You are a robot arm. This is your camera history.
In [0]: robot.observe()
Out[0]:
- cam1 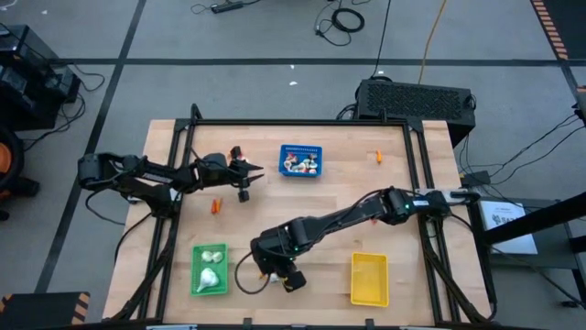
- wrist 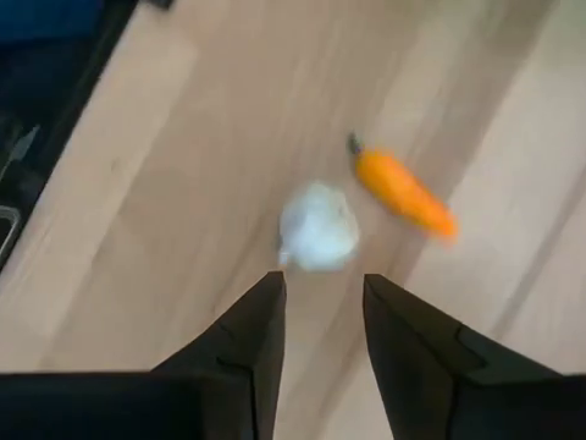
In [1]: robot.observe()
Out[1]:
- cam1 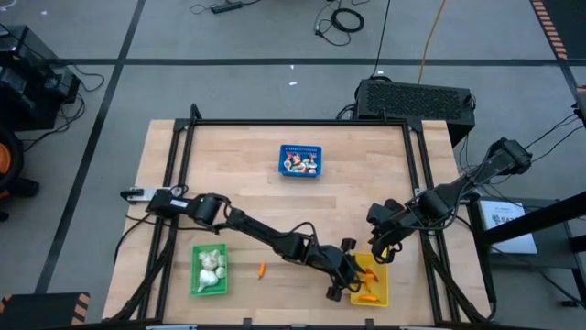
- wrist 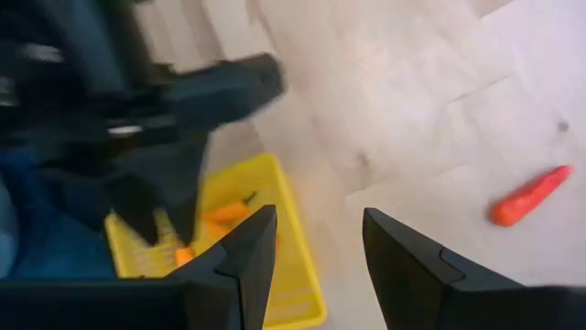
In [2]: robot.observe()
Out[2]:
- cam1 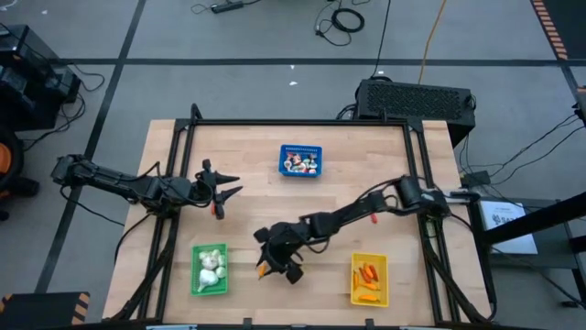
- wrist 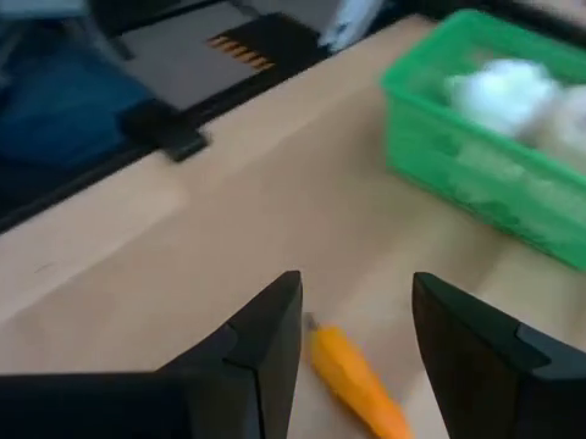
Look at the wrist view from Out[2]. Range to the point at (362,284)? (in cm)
It's 18.6 centimeters away.
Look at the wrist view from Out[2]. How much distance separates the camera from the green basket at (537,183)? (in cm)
It's roughly 17.0 centimeters from the lens.
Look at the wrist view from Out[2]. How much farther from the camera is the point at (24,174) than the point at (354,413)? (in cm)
It's 6.6 centimeters farther away.
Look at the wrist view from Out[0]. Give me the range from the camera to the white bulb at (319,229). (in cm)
Estimated at 16.9 centimeters.
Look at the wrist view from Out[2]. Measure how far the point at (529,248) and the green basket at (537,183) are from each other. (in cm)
Close to 5.0 centimeters.
